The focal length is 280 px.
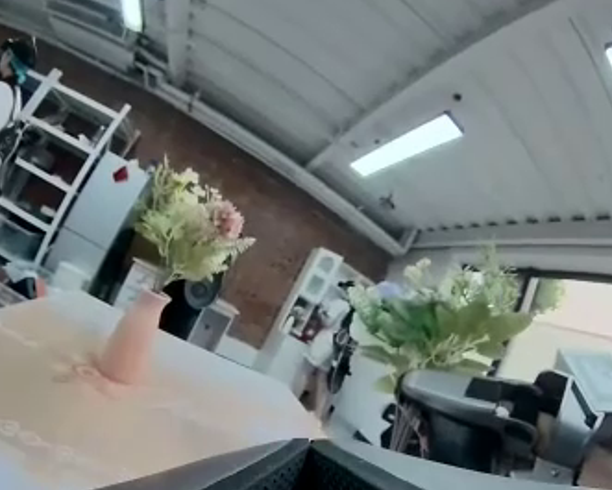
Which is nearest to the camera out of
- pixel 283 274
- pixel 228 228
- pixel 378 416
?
pixel 228 228

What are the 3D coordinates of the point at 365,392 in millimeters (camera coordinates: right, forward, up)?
(790, 3255, -1906)

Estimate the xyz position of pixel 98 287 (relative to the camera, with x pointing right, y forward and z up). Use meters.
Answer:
(-2.111, 2.447, -0.351)

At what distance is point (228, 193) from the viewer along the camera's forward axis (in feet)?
11.435

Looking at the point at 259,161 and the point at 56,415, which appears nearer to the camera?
the point at 56,415

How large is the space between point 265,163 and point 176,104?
1.318m

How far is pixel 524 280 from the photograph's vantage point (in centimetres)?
260.0

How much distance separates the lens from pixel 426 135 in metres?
1.962

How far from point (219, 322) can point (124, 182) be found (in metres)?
1.759

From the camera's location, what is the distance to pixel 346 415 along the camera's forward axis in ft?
10.672

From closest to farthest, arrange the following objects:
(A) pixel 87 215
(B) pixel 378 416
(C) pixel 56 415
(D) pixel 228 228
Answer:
1. (C) pixel 56 415
2. (D) pixel 228 228
3. (A) pixel 87 215
4. (B) pixel 378 416

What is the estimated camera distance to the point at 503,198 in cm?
250.7

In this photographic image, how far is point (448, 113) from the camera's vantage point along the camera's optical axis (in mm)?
1728

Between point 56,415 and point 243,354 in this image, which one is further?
point 243,354

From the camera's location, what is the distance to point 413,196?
3380 mm

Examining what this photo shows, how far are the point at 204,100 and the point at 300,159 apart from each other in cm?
150.3

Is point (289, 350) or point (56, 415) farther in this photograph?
point (289, 350)

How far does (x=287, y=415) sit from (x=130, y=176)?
2.803 meters

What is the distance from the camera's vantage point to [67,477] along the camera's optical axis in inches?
4.61

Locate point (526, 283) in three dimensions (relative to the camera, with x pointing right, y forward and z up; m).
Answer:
(2.374, 2.561, -0.319)

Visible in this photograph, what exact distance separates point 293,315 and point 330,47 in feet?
9.093

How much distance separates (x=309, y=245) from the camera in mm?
3849

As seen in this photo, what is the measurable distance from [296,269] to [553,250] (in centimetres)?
296.9
